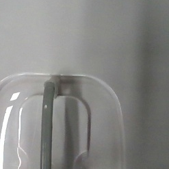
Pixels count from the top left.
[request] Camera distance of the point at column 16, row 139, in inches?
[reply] The estimated depth of the point at column 16, row 139 from the camera is 6.9 in.
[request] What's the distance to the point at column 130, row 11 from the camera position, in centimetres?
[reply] From the lens, the point at column 130, row 11 is about 17.7 cm away.
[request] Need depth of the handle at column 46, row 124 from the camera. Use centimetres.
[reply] The z-distance from the camera to the handle at column 46, row 124 is 15.8 cm.
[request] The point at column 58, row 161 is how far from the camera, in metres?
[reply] In camera coordinates, the point at column 58, row 161 has a depth of 0.172 m.
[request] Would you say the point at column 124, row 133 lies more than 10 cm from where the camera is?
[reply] Yes.
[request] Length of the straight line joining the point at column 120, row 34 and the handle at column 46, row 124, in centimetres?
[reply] As the crow flies, the point at column 120, row 34 to the handle at column 46, row 124 is 7.5 cm.
